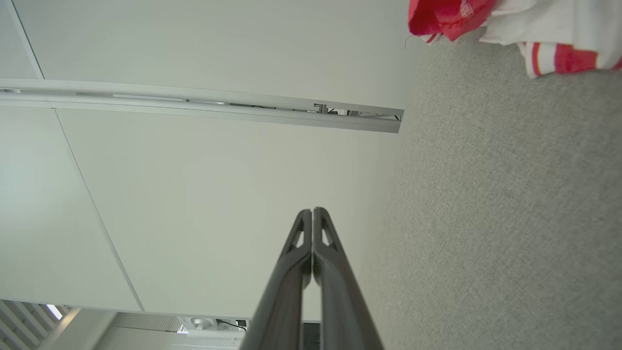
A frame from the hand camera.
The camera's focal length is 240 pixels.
the garment near x=505, y=24 observed depth: 6 in.
the spot at x=289, y=38 or the spot at x=297, y=277 farther away: The spot at x=289, y=38.
closer: the spot at x=180, y=296 or the spot at x=428, y=145: The spot at x=428, y=145.
distance from camera to the spot at x=152, y=244: 37 in.
the spot at x=521, y=321 range from camera: 6 in.
